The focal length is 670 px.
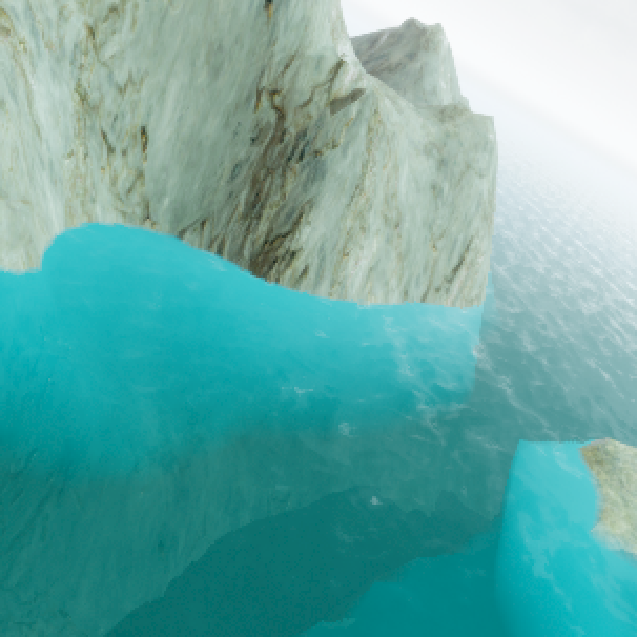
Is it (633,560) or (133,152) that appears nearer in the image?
(633,560)

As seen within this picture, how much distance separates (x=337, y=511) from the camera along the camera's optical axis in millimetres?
23480

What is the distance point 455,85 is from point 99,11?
24.0m

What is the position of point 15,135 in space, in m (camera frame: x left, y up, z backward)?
(6.28, 3.79, -16.04)

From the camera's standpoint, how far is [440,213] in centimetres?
2511

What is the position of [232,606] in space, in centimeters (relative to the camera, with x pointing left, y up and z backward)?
(257, -900, -2073)

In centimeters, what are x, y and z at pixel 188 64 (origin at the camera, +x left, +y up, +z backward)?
(335, 684, -2001)

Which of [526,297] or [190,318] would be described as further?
[526,297]

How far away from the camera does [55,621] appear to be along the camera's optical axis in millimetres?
18021

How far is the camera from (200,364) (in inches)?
815

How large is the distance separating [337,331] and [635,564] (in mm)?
11771

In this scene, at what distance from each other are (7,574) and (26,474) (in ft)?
9.03

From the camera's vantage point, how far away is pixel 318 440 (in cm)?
2319

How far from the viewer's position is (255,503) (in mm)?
21973

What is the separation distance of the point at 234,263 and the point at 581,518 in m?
12.6

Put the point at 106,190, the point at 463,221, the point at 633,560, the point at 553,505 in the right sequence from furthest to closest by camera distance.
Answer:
the point at 463,221
the point at 106,190
the point at 553,505
the point at 633,560

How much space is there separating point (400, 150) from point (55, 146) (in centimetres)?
1022

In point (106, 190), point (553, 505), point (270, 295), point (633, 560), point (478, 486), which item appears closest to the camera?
point (633, 560)

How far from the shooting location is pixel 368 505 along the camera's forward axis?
959 inches

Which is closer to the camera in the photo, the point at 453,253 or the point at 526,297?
the point at 453,253

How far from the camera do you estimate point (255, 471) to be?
21966 mm

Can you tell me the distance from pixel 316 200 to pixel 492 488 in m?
25.1

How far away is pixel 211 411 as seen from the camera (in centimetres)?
2035
